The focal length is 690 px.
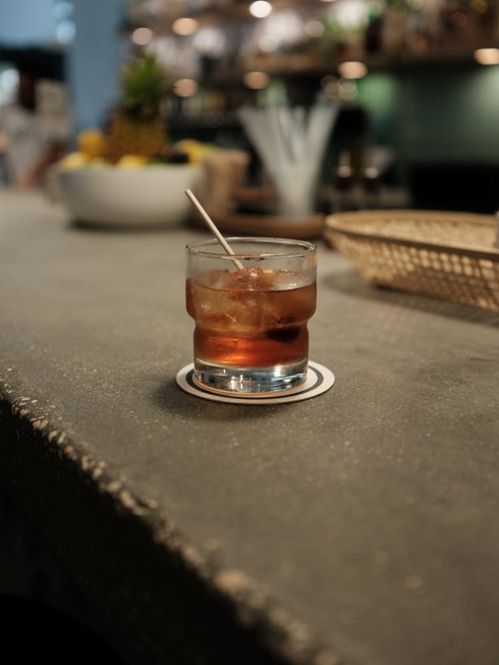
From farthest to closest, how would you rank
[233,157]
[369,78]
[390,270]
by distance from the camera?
[369,78]
[233,157]
[390,270]

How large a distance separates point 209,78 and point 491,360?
4.81 m

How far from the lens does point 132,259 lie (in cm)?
127

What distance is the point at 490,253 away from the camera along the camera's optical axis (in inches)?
28.9

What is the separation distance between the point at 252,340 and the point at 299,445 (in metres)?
0.12

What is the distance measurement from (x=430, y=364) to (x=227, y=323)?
0.22 m

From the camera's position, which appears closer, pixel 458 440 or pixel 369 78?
pixel 458 440

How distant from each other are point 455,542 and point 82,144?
5.23 ft

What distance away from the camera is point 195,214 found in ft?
5.38

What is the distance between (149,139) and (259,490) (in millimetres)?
1420

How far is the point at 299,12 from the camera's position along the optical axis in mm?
4852

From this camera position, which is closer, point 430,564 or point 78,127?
point 430,564

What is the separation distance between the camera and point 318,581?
0.32 metres

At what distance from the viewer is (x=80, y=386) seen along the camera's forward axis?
0.59 meters

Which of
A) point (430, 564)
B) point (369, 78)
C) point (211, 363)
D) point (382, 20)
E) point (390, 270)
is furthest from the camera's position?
point (369, 78)

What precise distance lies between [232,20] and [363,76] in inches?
48.0

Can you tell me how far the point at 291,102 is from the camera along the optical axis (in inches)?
192

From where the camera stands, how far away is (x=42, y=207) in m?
2.20

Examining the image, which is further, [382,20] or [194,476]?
[382,20]

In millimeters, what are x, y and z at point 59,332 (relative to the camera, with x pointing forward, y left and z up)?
(771, 213, 0)

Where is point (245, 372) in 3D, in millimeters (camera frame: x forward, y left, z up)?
(565, 4, -33)

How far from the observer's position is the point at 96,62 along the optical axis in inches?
247

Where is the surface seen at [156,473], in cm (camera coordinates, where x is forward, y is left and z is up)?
(43, 6, -9)
